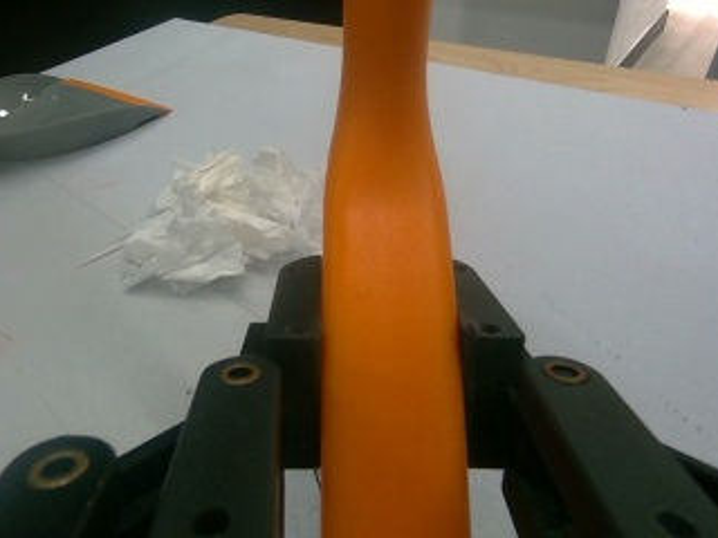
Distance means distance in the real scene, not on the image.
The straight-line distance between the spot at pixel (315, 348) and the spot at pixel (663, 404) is 16.6 centimeters.
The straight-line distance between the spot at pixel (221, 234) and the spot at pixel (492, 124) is 21.2 centimeters.
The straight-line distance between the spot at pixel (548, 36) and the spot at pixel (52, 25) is 140.8 centimeters.
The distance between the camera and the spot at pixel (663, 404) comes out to 18.7 centimeters.
